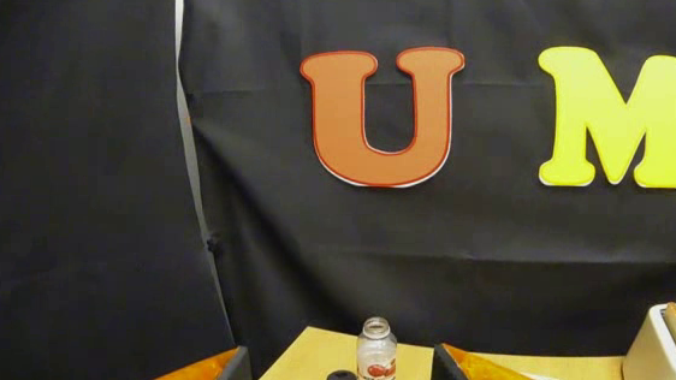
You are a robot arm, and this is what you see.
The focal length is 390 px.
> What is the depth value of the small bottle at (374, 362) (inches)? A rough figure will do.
18
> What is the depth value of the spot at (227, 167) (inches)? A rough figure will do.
32
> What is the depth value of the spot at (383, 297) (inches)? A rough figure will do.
30
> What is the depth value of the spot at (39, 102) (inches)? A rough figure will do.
21
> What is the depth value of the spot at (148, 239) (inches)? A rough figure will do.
29
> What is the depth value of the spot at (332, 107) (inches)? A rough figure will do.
28
